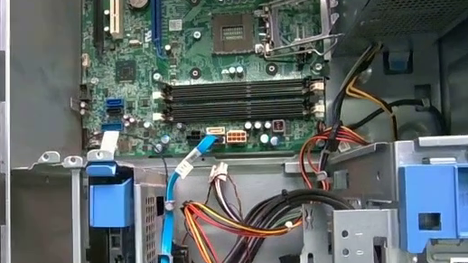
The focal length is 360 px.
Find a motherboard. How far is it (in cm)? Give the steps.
Position in the image: (202, 46)
Edge pixels: (81, 57), (326, 57)
Apparent size = 326 − 81 = 245 px
Real size ≈ 24.4 cm
Depth = focal length × real size / apparent size = 360 × 24.4 / 245 = 35.9 cm
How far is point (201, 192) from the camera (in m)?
0.363
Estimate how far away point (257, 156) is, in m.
0.357
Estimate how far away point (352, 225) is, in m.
0.195
